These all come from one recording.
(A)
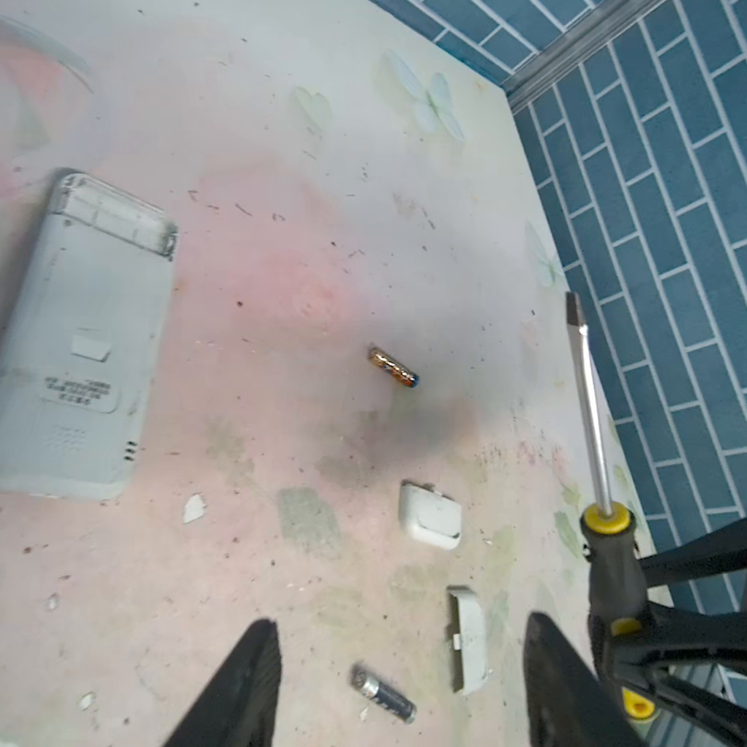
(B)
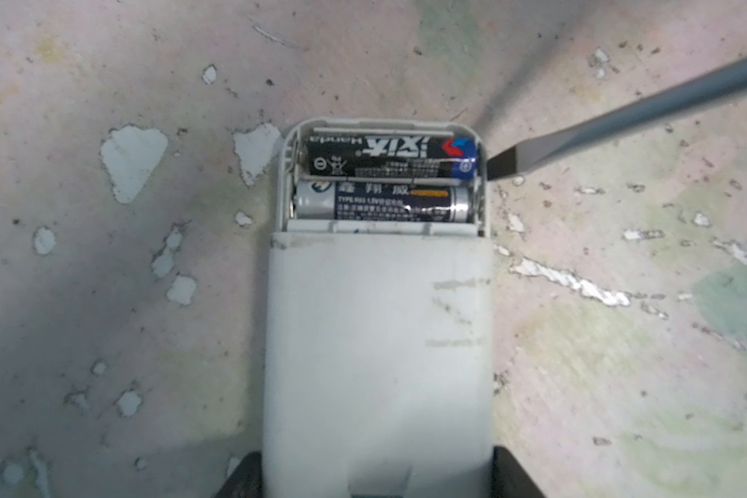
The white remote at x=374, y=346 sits 3.1 cm from the gripper's fingertips.
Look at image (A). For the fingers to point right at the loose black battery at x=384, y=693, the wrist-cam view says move down.
